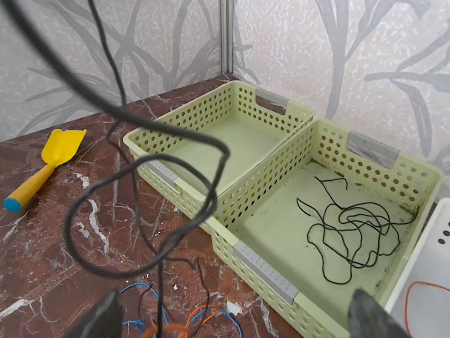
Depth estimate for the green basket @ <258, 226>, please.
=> roughly 43.8 cm
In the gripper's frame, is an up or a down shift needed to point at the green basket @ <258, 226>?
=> down
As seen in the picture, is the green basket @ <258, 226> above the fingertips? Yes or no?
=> yes
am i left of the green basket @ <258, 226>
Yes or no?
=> yes
